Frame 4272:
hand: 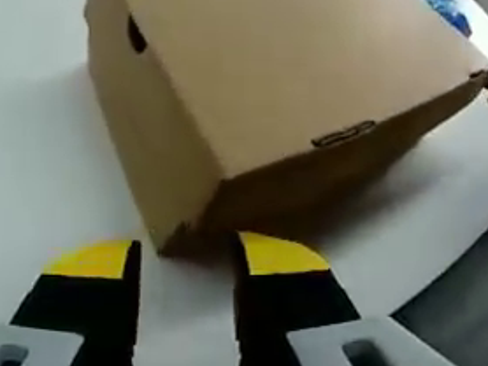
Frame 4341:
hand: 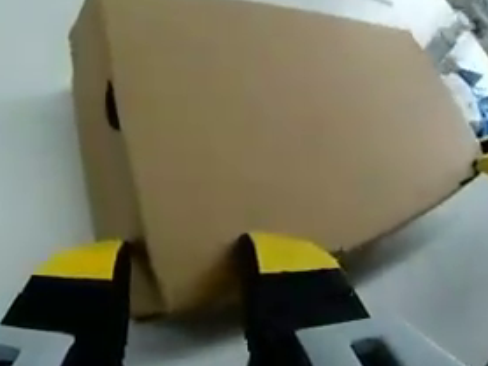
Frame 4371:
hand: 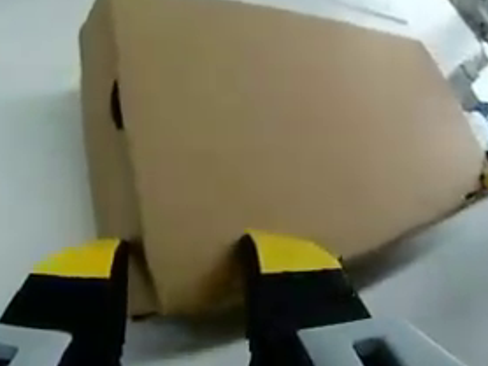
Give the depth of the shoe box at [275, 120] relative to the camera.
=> about 6.4 inches
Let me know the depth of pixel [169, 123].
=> about 5.3 inches
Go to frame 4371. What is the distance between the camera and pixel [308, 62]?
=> about 7.4 inches
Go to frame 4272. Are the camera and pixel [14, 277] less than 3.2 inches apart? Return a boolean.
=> false
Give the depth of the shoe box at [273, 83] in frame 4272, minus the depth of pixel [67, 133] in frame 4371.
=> -1.8 inches
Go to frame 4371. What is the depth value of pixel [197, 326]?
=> about 8.0 inches
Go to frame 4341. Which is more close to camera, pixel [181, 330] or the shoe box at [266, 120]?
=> the shoe box at [266, 120]
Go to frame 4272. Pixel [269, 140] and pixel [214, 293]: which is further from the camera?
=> pixel [214, 293]
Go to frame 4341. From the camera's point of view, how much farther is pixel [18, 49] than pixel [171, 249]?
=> about 3.7 inches
